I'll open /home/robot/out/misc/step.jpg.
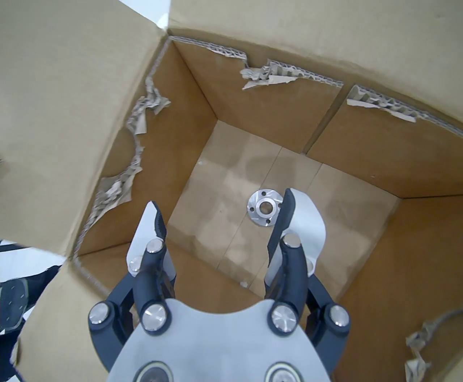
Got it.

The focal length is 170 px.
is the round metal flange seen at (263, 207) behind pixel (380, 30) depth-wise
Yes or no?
yes

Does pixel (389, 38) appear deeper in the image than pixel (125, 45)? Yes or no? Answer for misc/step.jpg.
no

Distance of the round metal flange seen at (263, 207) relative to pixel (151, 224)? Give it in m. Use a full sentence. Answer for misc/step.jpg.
The estimated distance from the round metal flange seen at (263, 207) to pixel (151, 224) is 0.192 m.

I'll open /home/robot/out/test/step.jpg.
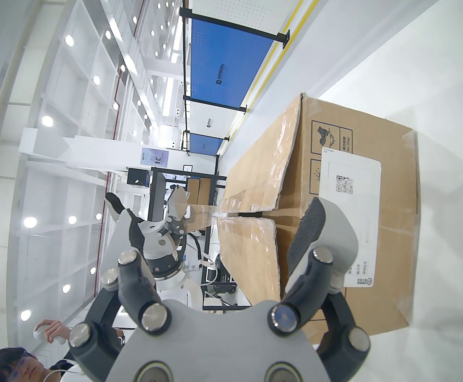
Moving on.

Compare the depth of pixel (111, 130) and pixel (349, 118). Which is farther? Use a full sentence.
Comparing how far pixel (111, 130) and pixel (349, 118) are from the camera, the farther is pixel (111, 130).

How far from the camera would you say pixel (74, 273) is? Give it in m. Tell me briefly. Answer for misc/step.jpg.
The distance from the camera to pixel (74, 273) is 0.153 m.

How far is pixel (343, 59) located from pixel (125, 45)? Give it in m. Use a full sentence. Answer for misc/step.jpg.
The direct distance between pixel (343, 59) and pixel (125, 45) works out to 0.154 m.

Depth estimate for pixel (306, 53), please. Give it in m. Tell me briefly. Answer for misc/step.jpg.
Pixel (306, 53) has a depth from the camera of 0.103 m.

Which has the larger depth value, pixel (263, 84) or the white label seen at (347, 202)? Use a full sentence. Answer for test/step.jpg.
Between pixel (263, 84) and the white label seen at (347, 202), the more distant from the lens is pixel (263, 84).

